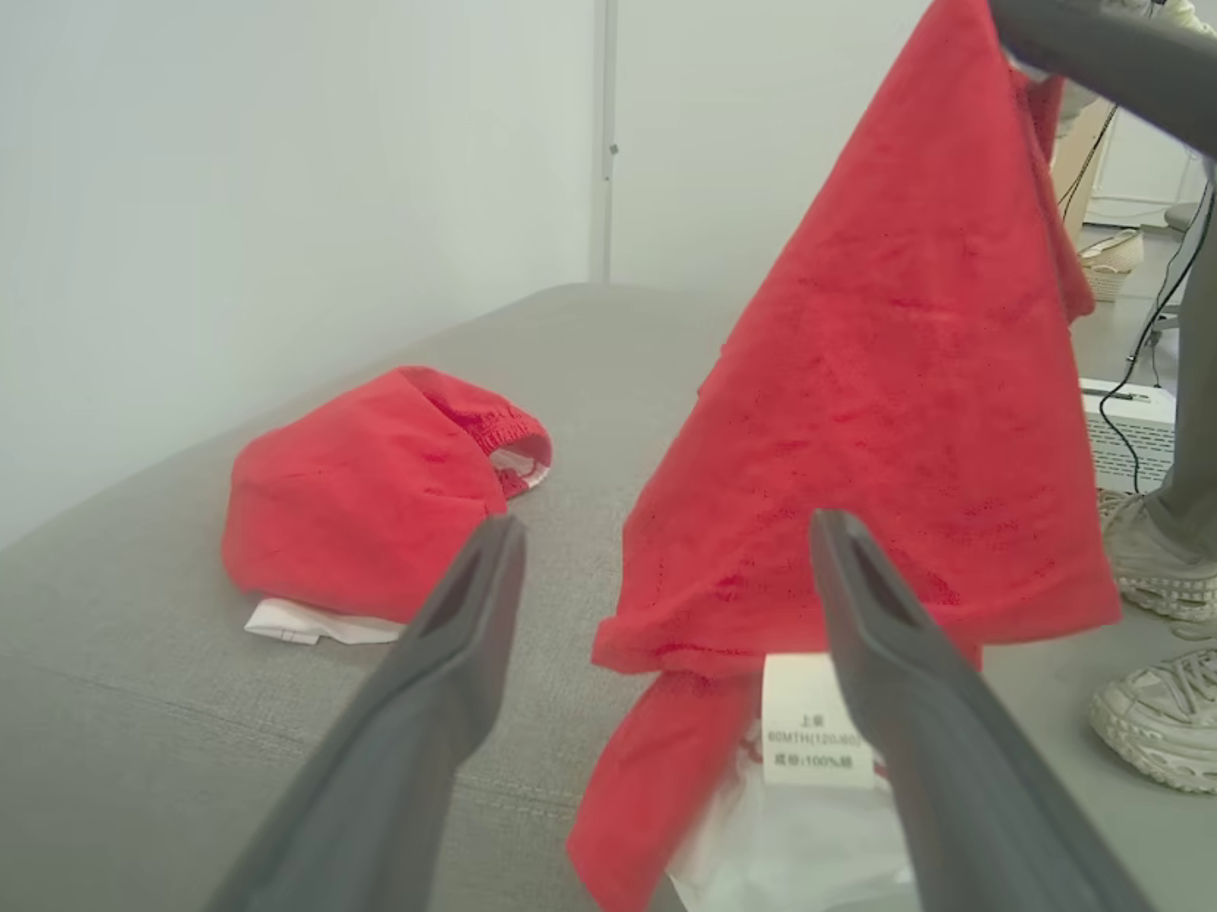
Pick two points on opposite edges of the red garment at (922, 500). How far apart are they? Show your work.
Real size ≈ 12.8 cm
Opposite edges: (708, 376), (1118, 615)
Size in the image = √((1118 − 708)² + (615 − 376)²) = 475 px
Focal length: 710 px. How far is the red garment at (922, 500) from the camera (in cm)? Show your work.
Depth = focal length × real size / size in the image = 710 × 12.8 / 475 = 19.1 cm
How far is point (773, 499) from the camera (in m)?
0.20
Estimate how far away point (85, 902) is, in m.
0.42
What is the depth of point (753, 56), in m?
1.40
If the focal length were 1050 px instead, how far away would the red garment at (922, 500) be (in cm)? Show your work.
Depth = focal length × real size / size in the image = 1050 × 12.8 / 475 = 28.3 cm
